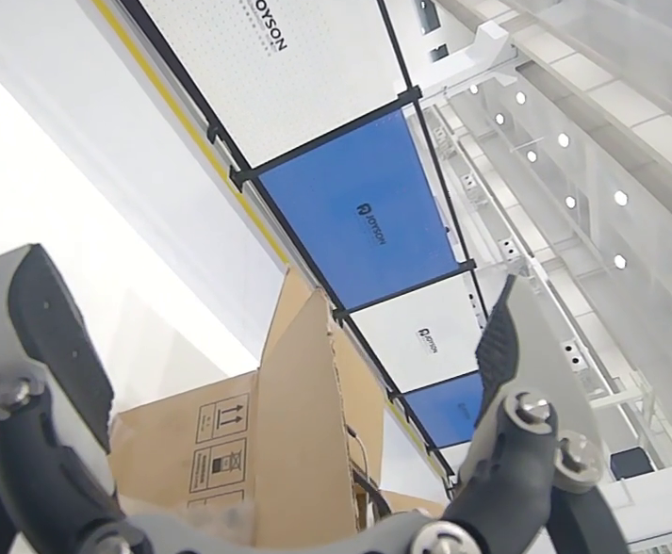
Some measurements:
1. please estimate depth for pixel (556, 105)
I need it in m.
roughly 6.969 m
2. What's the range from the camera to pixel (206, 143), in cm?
roughly 244.3 cm
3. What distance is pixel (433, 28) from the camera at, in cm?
roughly 701.7 cm
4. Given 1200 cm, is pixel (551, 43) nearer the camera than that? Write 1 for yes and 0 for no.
1
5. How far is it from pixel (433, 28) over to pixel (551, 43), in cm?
roughly 173.8 cm
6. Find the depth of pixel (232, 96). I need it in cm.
roughly 234.7 cm
